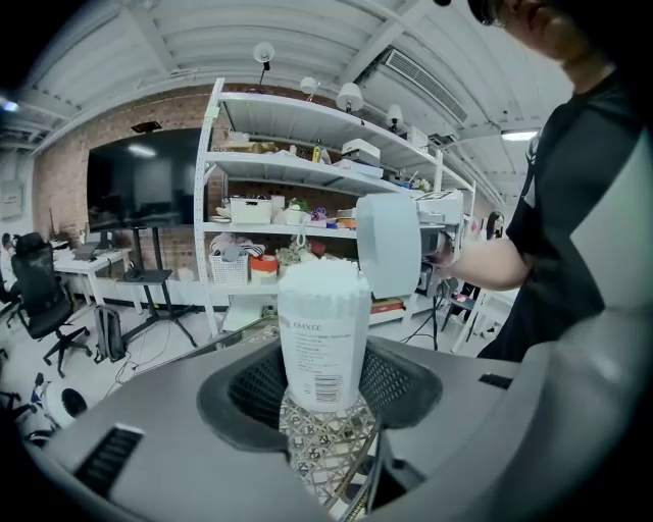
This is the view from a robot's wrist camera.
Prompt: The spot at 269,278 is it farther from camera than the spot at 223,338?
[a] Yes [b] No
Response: [a] Yes

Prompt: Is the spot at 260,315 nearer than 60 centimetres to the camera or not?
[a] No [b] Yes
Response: [a] No

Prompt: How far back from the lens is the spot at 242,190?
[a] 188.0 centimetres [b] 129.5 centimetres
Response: [b] 129.5 centimetres

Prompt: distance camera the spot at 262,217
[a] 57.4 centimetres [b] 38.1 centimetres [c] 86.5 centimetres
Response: [c] 86.5 centimetres

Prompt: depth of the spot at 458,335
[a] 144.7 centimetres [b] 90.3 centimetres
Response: [a] 144.7 centimetres

